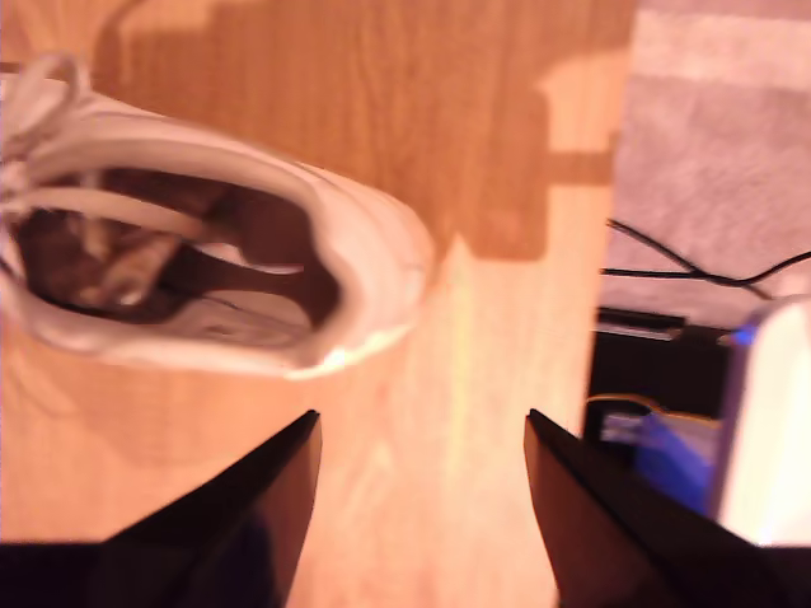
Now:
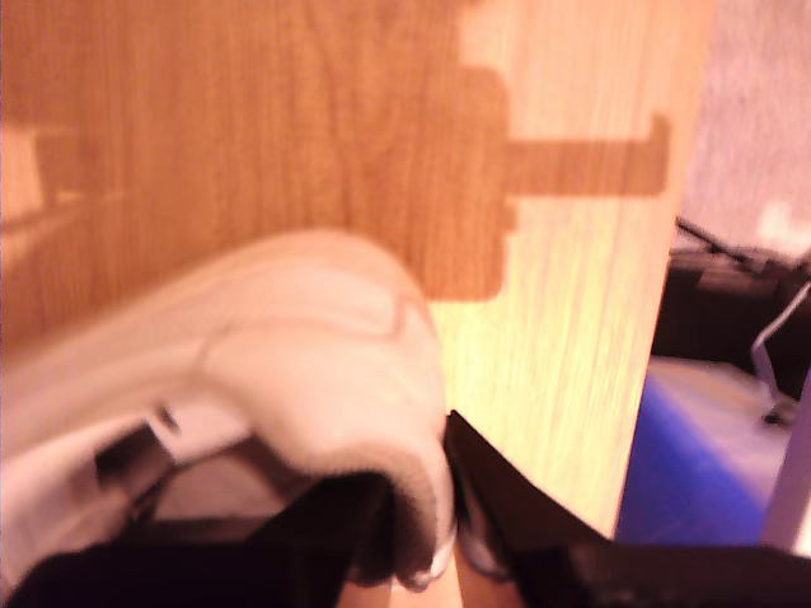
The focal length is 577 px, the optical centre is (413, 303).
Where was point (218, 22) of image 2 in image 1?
[303, 73]
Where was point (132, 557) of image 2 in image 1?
on the gripper
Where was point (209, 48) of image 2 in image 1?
[296, 89]
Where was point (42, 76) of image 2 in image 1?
[187, 105]
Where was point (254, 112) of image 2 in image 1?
[322, 130]
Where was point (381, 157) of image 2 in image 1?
[405, 161]
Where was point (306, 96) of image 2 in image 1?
[357, 120]
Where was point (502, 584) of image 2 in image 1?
on the gripper
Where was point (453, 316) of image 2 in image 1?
[451, 275]
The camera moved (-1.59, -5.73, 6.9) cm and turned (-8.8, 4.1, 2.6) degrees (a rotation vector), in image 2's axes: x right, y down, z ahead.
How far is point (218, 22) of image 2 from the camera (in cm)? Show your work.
Same point in image 1: (303, 73)
Lens distortion: small
Without the rotation = (303, 73) rotated by (8.8, -4.1, -2.6) degrees = (235, -36)
Shift in y = -36 - 22 = -58 px
Pixels from centre = -36 - 303 = -339 px
Depth = (focal length * move down - pixels from centre * move ahead) / shift = (577 * (-5.73) - (-339) * 6.9) / (-58) = (-3306.21 - (-2339.1)) / (-58) = -967.11 / (-58) = 16.7 cm
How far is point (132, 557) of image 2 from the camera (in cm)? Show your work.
Same point in image 1: it moves with the camera, so can't triangulate
Depth ~ 5.7 cm
